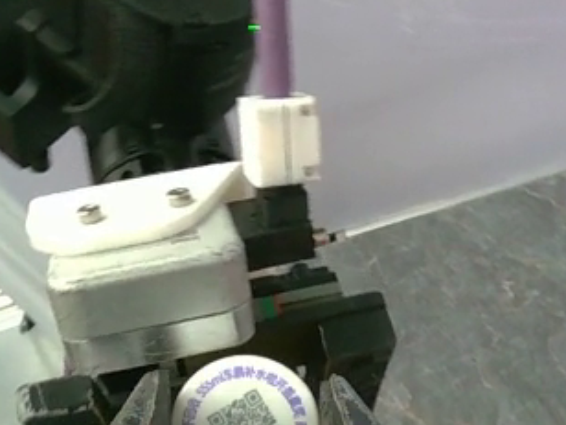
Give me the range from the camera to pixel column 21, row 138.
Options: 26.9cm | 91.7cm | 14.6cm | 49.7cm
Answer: 26.9cm
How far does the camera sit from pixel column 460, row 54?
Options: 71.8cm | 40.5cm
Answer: 71.8cm
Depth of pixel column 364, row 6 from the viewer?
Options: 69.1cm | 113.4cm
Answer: 69.1cm
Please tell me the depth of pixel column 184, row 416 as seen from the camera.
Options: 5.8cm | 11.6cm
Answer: 11.6cm
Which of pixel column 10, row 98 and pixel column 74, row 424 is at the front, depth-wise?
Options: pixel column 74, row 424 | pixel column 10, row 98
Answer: pixel column 74, row 424
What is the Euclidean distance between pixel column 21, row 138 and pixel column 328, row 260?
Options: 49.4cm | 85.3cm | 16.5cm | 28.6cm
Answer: 49.4cm
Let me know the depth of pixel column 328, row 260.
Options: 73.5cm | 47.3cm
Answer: 73.5cm
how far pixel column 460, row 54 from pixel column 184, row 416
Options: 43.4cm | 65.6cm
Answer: 65.6cm
